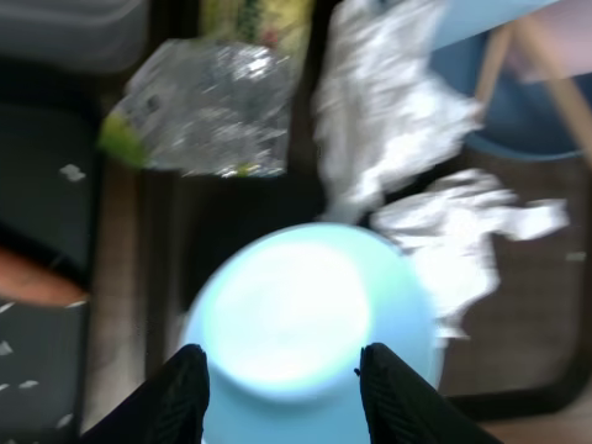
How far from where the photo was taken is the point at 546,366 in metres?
0.277

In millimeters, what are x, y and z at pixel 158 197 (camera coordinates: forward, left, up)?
(195, 68, 12)

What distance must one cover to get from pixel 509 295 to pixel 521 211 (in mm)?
96

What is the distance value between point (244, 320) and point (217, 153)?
8.3cm

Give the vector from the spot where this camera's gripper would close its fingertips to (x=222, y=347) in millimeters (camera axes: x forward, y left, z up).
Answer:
(98, 31, -27)

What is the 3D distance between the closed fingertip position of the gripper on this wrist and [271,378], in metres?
0.123

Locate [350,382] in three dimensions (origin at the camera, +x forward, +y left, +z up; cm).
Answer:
(22.0, -3.0, -8.8)

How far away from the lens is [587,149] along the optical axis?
0.690ft

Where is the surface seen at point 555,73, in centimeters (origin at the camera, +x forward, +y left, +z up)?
(20.9, -13.3, 7.6)

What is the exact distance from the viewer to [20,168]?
17.5cm

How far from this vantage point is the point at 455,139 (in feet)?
0.596

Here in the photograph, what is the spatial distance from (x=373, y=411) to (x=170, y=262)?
0.468ft

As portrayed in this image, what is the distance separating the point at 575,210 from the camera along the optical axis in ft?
0.922

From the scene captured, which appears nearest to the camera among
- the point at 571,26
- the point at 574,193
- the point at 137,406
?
the point at 137,406

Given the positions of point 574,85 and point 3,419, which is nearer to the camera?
point 3,419

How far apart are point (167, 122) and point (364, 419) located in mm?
171

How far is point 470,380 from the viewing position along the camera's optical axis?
257mm

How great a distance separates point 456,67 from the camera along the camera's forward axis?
0.794 ft

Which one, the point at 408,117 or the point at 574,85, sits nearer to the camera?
the point at 408,117

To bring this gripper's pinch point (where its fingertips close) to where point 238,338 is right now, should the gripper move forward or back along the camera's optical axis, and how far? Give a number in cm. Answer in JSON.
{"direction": "forward", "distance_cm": 10.3}

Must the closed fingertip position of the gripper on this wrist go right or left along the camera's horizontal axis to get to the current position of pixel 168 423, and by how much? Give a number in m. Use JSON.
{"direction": "left", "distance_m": 0.017}

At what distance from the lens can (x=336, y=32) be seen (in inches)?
6.94

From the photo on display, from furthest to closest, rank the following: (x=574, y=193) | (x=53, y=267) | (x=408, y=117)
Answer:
(x=574, y=193)
(x=53, y=267)
(x=408, y=117)

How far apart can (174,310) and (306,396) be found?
0.278 ft

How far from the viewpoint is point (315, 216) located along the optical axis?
0.220 metres

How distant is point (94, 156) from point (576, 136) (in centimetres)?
25.0

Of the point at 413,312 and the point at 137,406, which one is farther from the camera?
the point at 413,312
